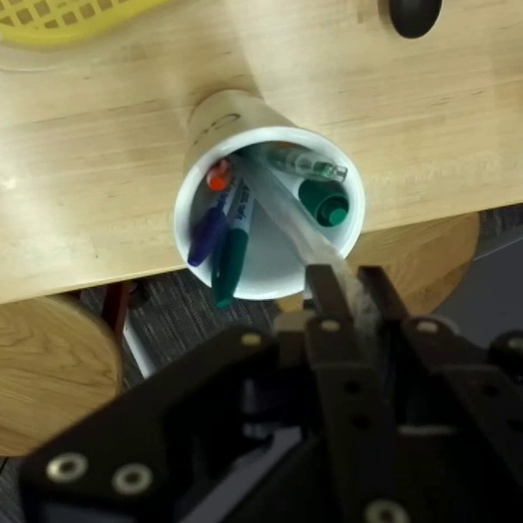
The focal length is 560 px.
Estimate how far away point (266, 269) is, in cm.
28.3
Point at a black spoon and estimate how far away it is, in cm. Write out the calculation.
Pixel: (410, 8)
Endpoints: (388, 4), (441, 4)
Apparent span = 441 - 388 = 53 px
Actual span ≈ 3.3 cm
Distance = focal length * actual span / apparent span = 560 * 3.3 / 53 = 34.9 cm
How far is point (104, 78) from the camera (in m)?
0.349
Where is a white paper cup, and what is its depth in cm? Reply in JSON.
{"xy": [270, 276], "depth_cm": 28.0}
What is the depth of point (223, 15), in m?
0.343
